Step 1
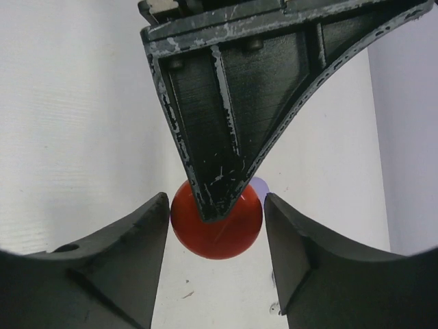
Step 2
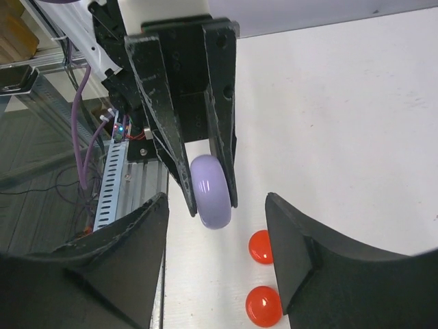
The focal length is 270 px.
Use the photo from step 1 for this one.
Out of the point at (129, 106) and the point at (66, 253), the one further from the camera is the point at (129, 106).
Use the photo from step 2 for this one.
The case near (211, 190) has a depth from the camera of 6.5 inches.
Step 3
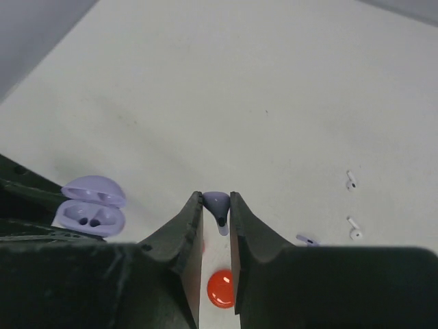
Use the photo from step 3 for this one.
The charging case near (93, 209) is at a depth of 7.8 inches.
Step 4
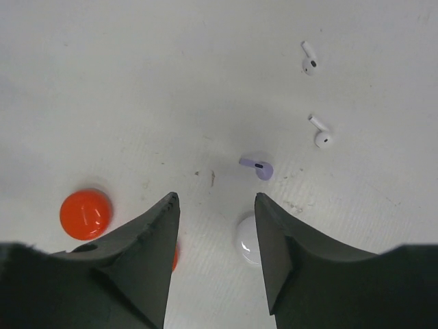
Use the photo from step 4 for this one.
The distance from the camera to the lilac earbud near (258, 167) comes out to 9.7 inches.
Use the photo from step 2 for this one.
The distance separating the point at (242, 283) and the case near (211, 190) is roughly 10.5 inches.
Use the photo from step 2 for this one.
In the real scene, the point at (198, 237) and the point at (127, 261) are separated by 13.9 inches, point to point.
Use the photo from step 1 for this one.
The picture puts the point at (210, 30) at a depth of 3.4 inches.
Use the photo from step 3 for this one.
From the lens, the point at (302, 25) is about 19.8 inches away.
